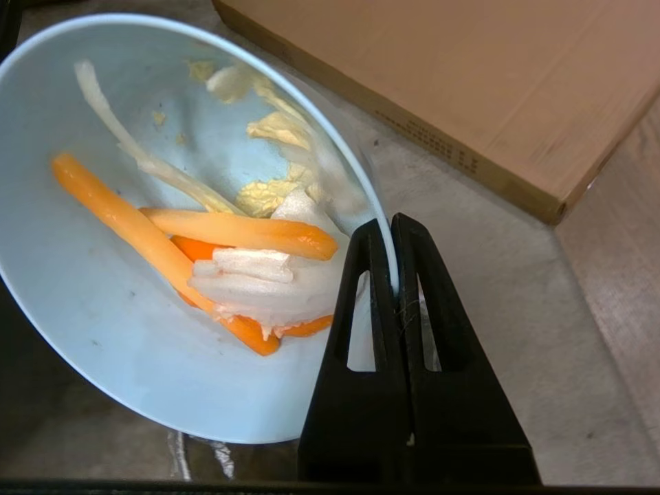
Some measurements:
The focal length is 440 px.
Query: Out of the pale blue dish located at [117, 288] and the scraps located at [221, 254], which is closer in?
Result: It's the scraps.
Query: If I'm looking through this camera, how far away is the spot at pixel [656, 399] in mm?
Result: 514 mm, roughly.
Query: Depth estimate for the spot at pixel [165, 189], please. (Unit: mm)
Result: I'd estimate 152 mm.
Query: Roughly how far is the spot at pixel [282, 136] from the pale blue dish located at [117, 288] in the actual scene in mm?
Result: It comes to 82 mm.
